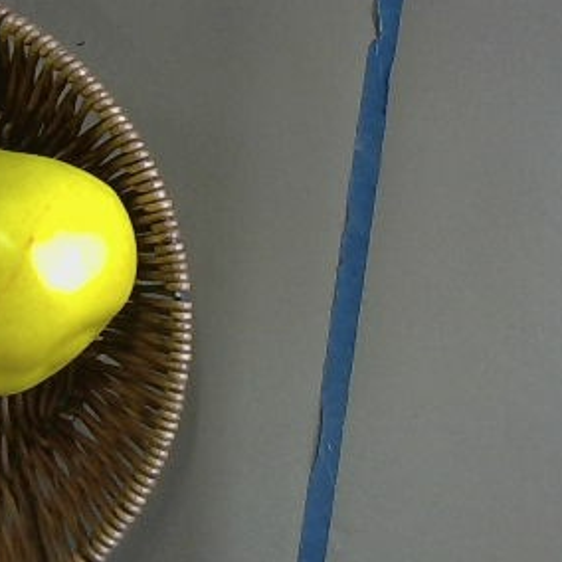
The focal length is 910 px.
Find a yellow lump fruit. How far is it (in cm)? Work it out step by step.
Pixel: (8, 260)
Opposite edges: (18, 153), (18, 392)
Size in the image = 392 - 153 = 239 px
True size ~ 7.2 cm
Depth = focal length * true size / size in the image = 910 * 7.2 / 239 = 27.4 cm
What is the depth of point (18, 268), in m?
0.26
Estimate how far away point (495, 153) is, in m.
0.33
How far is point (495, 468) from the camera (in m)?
0.34
